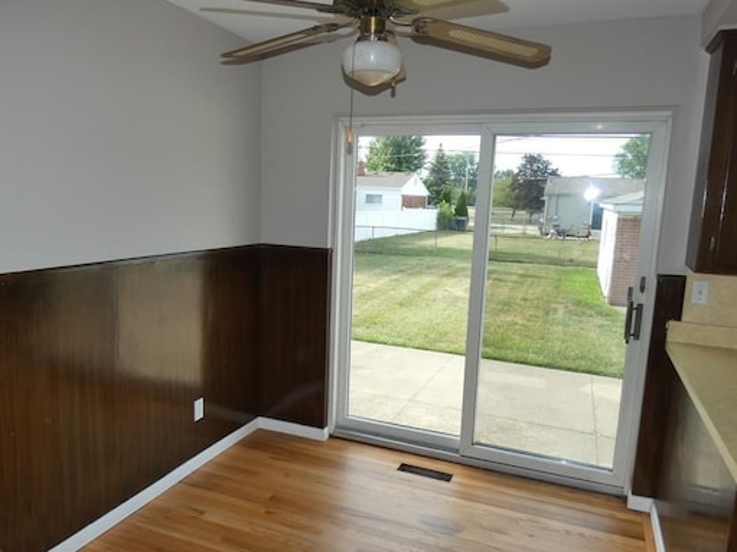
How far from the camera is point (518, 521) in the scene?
2.77 metres

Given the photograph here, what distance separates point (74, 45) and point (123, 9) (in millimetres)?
358

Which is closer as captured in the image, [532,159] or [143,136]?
[143,136]

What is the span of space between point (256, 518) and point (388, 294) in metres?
1.58

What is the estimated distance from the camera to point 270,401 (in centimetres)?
373

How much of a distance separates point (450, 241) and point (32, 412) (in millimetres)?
2321

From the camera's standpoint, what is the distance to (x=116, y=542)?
247 centimetres

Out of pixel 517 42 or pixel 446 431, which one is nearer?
pixel 517 42

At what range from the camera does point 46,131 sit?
2129mm

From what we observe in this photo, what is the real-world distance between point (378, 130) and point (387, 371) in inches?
62.8

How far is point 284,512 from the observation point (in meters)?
2.76

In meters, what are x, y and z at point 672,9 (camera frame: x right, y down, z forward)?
(1.42, -1.24, 2.63)

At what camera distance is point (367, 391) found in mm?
3760

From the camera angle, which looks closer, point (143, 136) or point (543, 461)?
point (143, 136)

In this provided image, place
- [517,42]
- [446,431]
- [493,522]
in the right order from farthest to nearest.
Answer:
[446,431], [493,522], [517,42]

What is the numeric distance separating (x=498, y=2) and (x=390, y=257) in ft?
5.37

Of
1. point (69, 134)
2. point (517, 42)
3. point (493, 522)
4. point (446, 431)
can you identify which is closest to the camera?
point (517, 42)

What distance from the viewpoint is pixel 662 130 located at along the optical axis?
2854mm

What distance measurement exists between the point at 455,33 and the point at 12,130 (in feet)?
5.34

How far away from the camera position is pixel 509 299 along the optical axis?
128 inches

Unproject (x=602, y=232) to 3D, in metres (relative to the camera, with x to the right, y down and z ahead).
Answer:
(1.27, -0.23, 3.02)

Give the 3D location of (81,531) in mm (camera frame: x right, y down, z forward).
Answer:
(-1306, 1161, 2419)

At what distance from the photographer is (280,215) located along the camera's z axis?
3564mm
